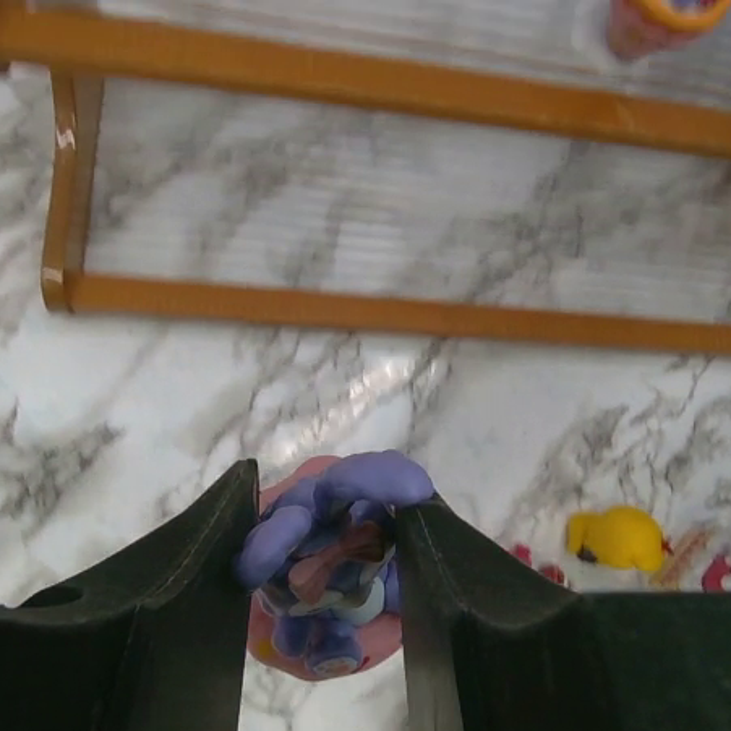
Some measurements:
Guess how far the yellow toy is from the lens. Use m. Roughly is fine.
Approximately 0.34 metres.
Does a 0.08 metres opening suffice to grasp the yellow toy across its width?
Yep.
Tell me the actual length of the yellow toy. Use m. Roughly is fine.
Approximately 0.06 metres.
